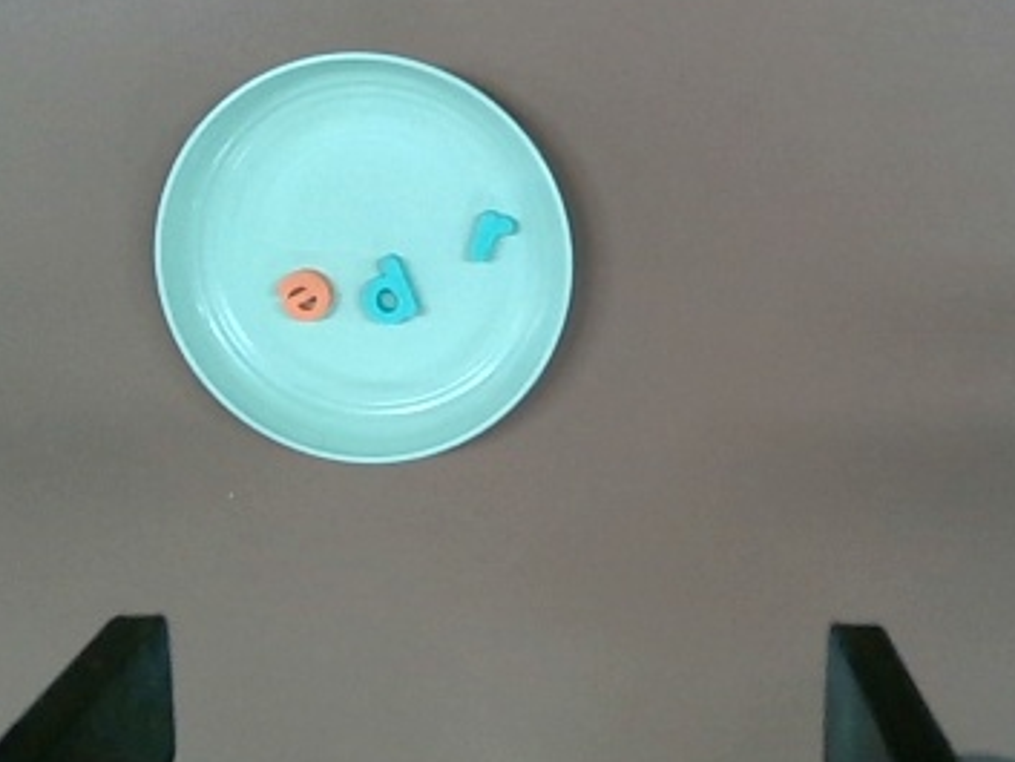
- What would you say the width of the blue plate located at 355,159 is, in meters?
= 0.198
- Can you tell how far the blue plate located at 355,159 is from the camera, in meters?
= 0.538
